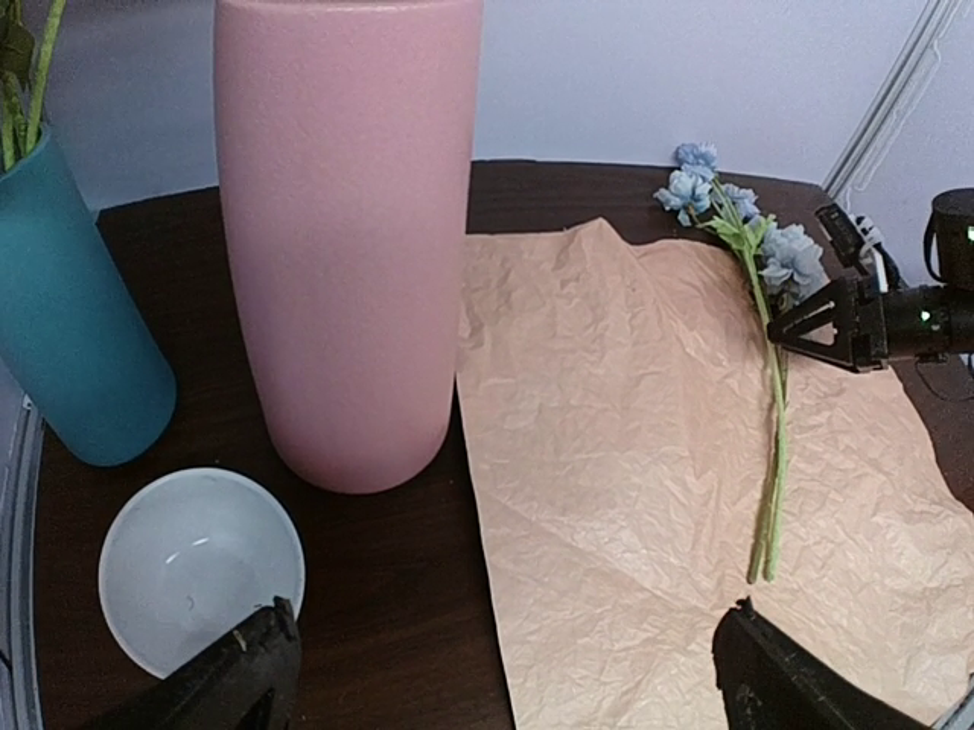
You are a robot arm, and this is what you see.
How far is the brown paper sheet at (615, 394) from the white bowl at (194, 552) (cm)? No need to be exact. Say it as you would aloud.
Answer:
thirty centimetres
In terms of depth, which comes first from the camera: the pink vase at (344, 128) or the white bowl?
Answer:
the pink vase
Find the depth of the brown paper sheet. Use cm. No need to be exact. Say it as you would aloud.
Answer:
thirty-seven centimetres
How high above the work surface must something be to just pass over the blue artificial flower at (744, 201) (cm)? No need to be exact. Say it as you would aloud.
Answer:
four centimetres
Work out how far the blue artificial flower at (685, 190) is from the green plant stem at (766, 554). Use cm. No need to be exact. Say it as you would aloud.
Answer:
forty-one centimetres
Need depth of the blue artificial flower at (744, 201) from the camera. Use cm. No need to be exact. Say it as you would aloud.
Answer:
fifty-seven centimetres
